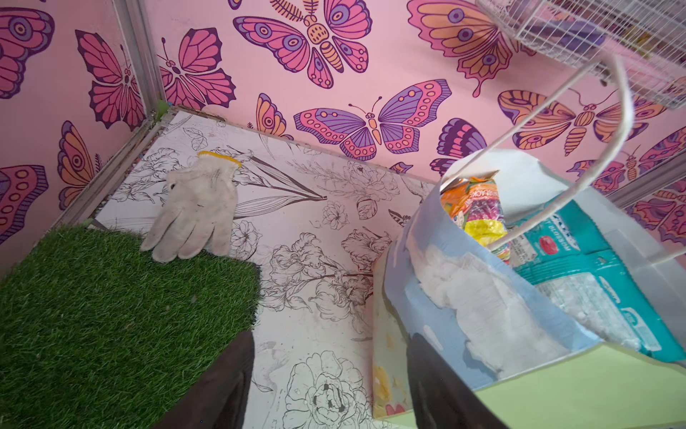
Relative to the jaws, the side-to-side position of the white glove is 206 millimetres left.
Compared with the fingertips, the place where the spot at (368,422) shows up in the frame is lower.
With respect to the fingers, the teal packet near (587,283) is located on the right.
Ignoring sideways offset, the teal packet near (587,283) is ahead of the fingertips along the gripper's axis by 89 millimetres.
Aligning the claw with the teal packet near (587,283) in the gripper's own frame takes 217 millimetres right and 53 millimetres down.
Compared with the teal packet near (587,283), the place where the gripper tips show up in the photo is lower.
